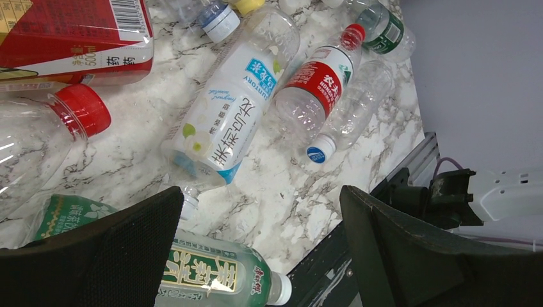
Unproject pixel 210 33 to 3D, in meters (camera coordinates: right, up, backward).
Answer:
(-0.057, 0.111, -0.248)

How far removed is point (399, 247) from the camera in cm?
8.5

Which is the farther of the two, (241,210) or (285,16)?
(241,210)

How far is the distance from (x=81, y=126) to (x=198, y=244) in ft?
0.357

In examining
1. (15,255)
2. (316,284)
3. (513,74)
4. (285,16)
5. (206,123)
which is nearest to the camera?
(15,255)

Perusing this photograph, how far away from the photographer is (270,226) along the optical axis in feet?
1.066

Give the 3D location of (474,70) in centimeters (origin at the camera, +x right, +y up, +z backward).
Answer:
(45.2, 19.6, -61.8)

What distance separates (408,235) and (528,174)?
0.420 metres

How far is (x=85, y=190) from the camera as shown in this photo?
20.1cm

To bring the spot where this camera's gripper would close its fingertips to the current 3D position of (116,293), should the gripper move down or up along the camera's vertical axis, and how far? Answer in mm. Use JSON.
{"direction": "down", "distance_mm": 24}

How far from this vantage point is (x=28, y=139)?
0.180m

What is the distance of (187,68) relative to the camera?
0.261 m

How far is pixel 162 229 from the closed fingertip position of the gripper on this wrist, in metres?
0.052

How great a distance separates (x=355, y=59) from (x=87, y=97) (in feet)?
0.978

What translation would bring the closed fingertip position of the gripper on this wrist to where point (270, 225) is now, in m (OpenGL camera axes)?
(0.003, -0.062, -0.176)

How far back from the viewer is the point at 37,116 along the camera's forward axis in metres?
0.184

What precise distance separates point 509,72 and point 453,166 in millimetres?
252

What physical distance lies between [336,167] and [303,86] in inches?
6.63

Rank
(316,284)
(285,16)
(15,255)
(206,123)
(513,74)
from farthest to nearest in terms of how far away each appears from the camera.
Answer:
(513,74) > (316,284) > (285,16) > (206,123) > (15,255)

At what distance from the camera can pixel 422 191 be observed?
48.4 centimetres

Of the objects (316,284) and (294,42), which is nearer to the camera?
(294,42)

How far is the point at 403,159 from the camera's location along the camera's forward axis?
0.602 meters

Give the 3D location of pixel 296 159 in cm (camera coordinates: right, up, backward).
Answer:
(2.9, -0.3, -36.1)

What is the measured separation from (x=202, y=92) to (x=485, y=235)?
2.688 ft

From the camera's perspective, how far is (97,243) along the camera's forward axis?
76 mm

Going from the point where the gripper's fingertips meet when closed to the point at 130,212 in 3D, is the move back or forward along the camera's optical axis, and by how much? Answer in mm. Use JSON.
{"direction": "back", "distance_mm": 47}

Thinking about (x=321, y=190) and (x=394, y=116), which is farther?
(x=394, y=116)
